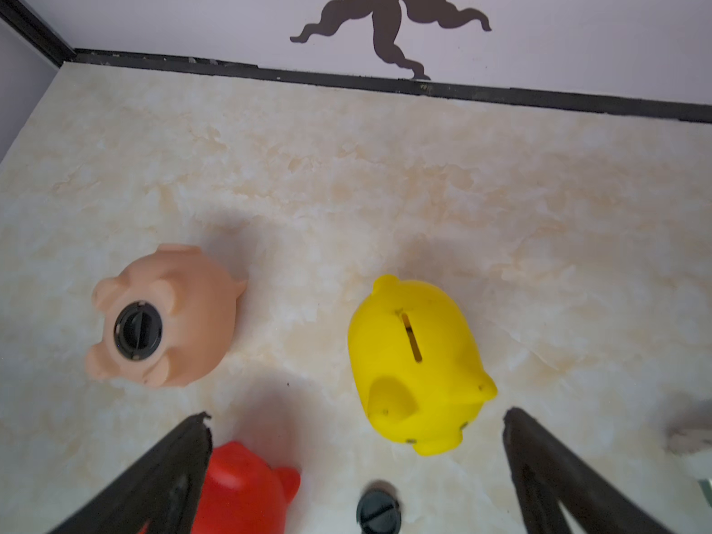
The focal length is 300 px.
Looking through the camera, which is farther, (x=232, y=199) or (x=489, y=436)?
(x=232, y=199)

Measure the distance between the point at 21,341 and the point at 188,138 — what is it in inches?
12.16

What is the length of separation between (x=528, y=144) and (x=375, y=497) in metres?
0.370

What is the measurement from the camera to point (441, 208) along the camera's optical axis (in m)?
0.337

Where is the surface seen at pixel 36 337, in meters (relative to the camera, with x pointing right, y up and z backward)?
(-0.384, -0.079, -0.368)

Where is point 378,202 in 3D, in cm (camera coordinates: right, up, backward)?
(2.6, 7.0, -35.0)

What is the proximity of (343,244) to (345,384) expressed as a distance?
0.138 metres

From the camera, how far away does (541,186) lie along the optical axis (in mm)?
327

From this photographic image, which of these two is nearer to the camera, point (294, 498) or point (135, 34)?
point (294, 498)

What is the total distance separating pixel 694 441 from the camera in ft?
0.775

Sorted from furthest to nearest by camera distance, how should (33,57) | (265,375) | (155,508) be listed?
(33,57) → (265,375) → (155,508)

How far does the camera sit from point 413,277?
320 mm

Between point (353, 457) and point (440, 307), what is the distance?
0.161 m

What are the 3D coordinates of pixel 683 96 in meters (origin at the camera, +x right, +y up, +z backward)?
(0.380, 0.184, -0.347)

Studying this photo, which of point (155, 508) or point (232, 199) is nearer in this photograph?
point (155, 508)

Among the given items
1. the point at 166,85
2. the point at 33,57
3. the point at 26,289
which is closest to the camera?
the point at 26,289

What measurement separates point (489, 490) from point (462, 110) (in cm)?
37.1

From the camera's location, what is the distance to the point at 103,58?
0.502 meters

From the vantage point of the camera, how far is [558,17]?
31.3 cm

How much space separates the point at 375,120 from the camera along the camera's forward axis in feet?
1.254

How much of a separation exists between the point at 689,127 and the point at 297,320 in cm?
45.9

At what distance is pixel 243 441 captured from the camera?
0.301 metres

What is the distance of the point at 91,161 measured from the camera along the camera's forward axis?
1.421ft
